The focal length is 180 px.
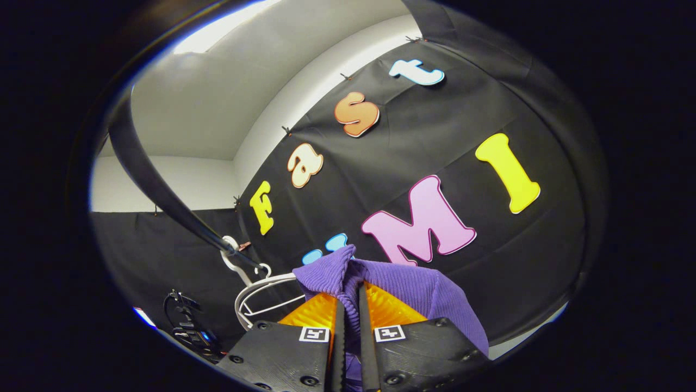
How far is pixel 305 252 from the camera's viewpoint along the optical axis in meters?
0.799

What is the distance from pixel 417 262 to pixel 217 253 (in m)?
1.202

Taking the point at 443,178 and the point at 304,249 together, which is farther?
the point at 304,249

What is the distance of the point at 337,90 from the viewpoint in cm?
79.8

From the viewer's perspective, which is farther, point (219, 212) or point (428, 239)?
point (219, 212)

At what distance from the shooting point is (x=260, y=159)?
5.228 ft

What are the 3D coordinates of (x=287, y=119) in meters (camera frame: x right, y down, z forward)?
(-0.594, -0.878, 1.419)

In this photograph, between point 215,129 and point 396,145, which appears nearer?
point 396,145

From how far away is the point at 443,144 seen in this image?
1.670 ft

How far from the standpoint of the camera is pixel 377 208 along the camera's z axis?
24.14 inches

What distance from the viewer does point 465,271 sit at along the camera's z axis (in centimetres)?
42.9

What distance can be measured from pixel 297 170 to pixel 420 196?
62.8 centimetres

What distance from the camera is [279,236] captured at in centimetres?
90.8

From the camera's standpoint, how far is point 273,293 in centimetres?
91.0

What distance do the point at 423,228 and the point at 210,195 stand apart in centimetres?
199.8

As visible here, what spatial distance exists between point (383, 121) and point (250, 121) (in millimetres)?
1958

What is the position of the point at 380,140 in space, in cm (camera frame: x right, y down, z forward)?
(12.6, -27.4, 65.1)
